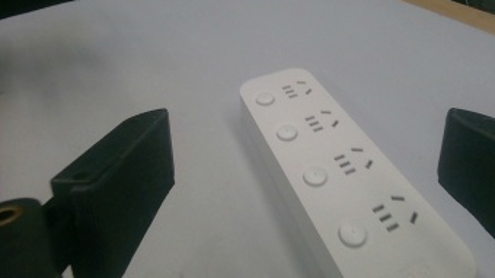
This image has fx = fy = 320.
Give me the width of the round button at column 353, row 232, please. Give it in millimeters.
Close to 14 mm.
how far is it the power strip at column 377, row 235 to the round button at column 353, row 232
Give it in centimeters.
Around 1.3 cm, point to point.
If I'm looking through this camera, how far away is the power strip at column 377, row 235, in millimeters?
That's 167 mm.
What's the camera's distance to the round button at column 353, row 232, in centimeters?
About 16.8 cm.
